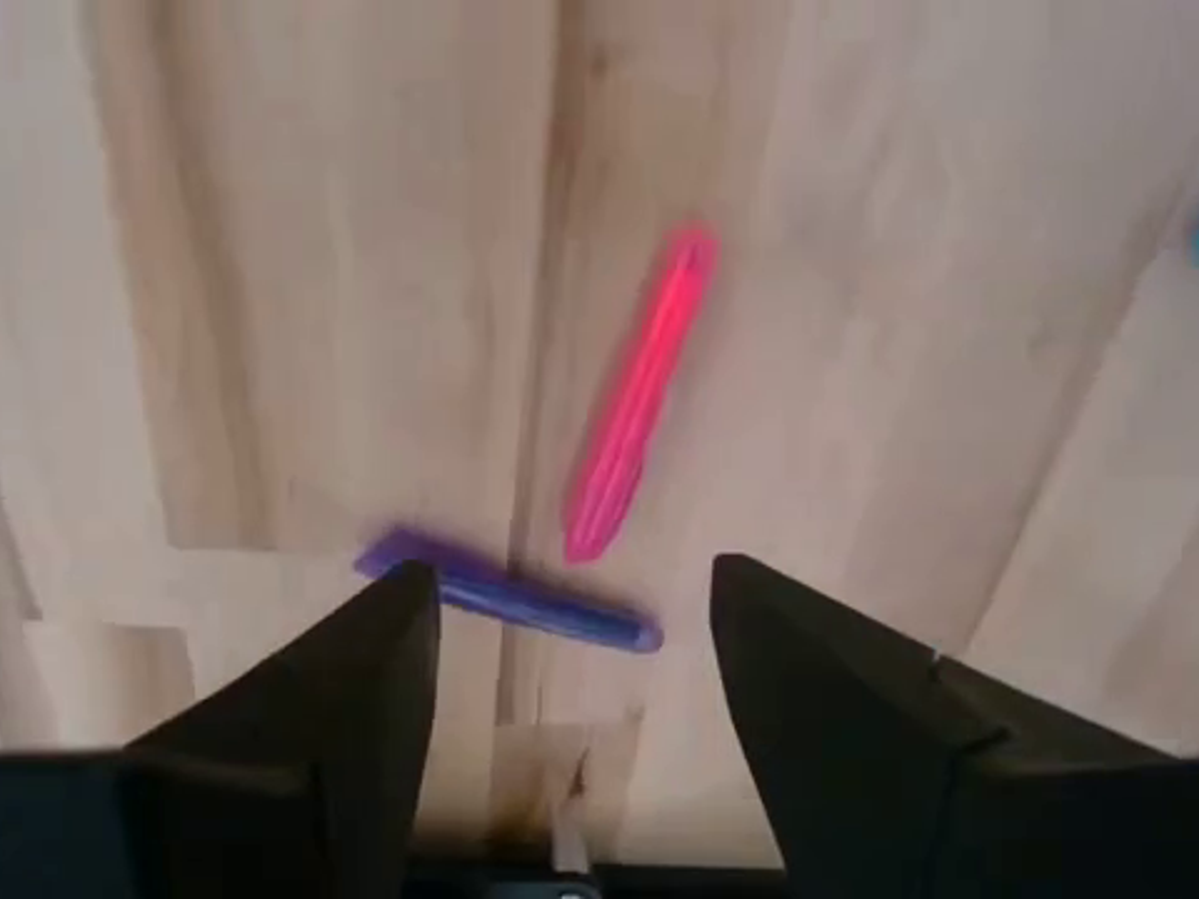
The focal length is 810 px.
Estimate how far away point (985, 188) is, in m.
0.17
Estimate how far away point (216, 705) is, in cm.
6.5
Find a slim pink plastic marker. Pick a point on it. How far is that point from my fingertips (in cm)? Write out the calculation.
Where the fingertips would meet: pixel (583, 598), depth ≈ 11.0 cm
Slim pink plastic marker: pixel (615, 450), depth ≈ 20.1 cm
Forward = object depth − fingertip depth = 20.1 − 11.0 = 9.1 cm
Right of the fingertips ≈ 1.6 cm
Down from the fingertips ≈ -2.0 cm
Straight-line distance = √(forward² + right² + down²) = √(9.1² + 1.6² + (-2.0)²) = 9.5 cm
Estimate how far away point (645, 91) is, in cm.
16.3
